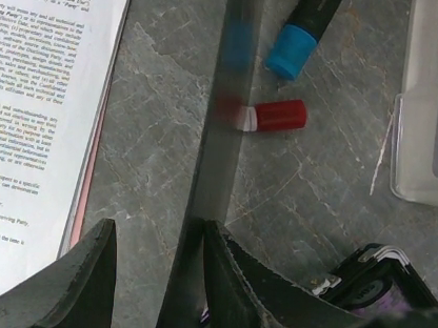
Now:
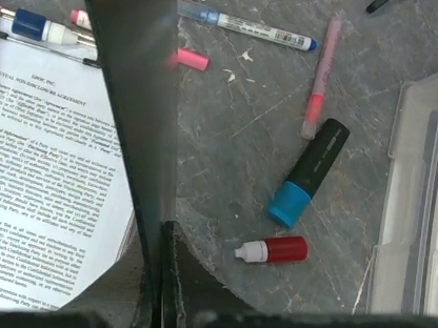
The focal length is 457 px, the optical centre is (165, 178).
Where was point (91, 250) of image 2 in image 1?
[63, 119]
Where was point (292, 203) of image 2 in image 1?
[295, 49]
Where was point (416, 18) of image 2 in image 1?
out of view
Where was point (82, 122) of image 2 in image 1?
out of view
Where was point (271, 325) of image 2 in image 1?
on the gripper
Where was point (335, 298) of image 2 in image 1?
[353, 159]
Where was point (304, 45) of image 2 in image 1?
out of view
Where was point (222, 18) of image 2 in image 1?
out of view
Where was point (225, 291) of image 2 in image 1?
on the gripper
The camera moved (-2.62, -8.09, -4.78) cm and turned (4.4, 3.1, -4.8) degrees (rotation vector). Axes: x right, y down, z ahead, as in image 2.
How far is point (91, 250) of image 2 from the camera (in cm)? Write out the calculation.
Same point in image 1: (63, 119)
Lens distortion: small
With the camera's turn undone = (63, 119) rotated by (-4.4, -3.1, 4.8) degrees = (41, 144)
Parallax in y = 144 - 250 = -106 px
Pixels from centre = 144 - 178 = -34 px
Depth = (focal length * move down - pixels from centre * move ahead) / parallax = (457 * (-8.09) - (-34) * (-4.78)) / (-106) = (-3697.13 - 162.52) / (-106) = -3859.65 / (-106) = 36.4 cm
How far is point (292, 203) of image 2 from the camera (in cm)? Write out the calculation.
Same point in image 1: (295, 49)
Lens distortion: small
With the camera's turn undone = (295, 49) rotated by (-4.4, -3.1, 4.8) degrees = (275, 98)
Parallax in y = 98 - 203 = -105 px
Pixels from centre = 98 - 178 = -80 px
Depth = (focal length * move down - pixels from centre * move ahead) / parallax = (457 * (-8.09) - (-80) * (-4.78)) / (-105) = (-3697.13 - 382.4) / (-105) = -4079.53 / (-105) = 38.9 cm
